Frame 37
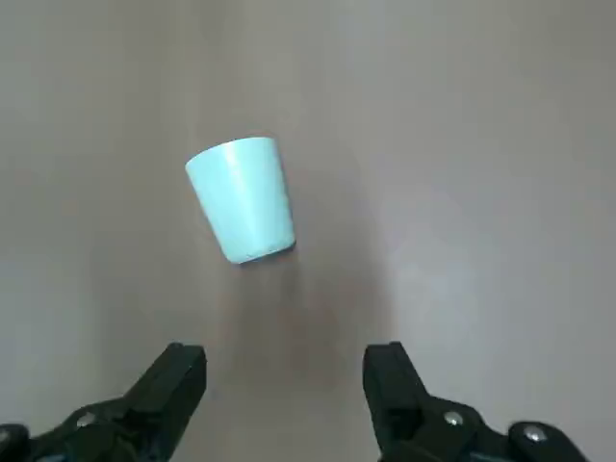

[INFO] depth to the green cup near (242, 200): 0.272 meters
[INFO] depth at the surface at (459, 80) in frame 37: 0.311 meters
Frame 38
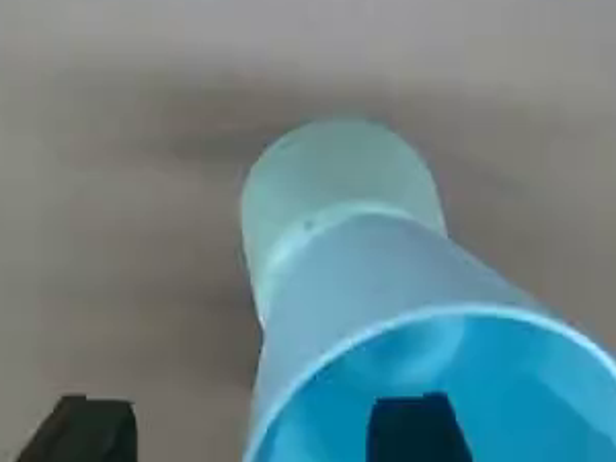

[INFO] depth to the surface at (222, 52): 0.279 meters
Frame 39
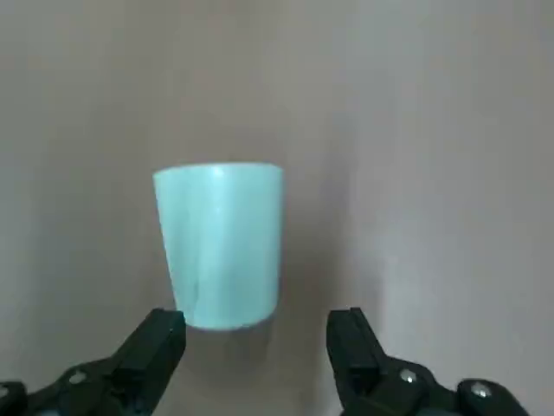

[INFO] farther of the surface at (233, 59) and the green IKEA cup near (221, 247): the surface at (233, 59)
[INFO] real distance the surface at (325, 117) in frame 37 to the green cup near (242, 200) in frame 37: 0.114 meters
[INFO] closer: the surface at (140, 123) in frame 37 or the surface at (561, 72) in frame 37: the surface at (561, 72) in frame 37
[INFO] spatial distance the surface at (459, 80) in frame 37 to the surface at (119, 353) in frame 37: 0.381 meters
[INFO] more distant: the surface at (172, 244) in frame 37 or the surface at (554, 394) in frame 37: the surface at (172, 244) in frame 37
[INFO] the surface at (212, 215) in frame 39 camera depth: 0.164 meters
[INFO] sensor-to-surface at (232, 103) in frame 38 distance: 0.285 meters
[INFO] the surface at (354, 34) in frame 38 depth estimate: 0.278 meters
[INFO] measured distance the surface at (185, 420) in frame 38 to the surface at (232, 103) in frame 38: 0.129 meters
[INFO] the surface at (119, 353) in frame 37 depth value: 0.334 meters
